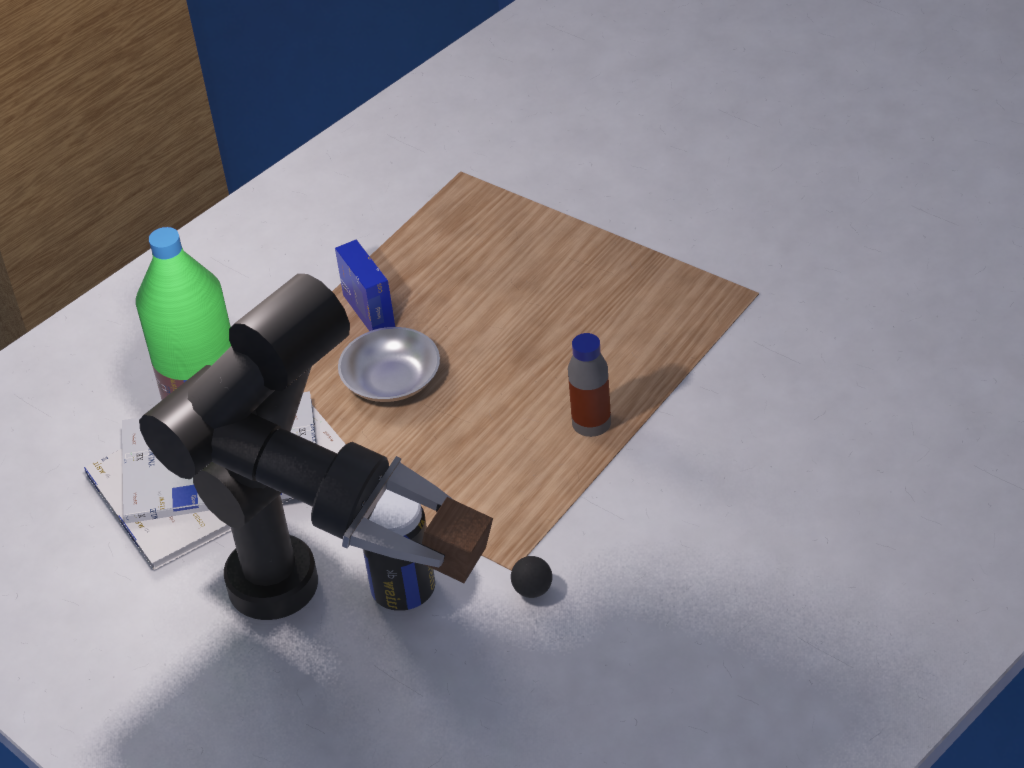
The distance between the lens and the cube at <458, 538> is 1.88 m.
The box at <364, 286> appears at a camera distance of 2.44 m.
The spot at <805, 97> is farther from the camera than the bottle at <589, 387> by 0.45 m.
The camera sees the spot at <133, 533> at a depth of 2.29 m.
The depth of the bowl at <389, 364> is 2.45 m.
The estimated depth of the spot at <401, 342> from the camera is 2.46 m.
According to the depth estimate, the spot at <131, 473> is 2.33 m from the camera.
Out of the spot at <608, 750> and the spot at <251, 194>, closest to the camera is the spot at <608, 750>.
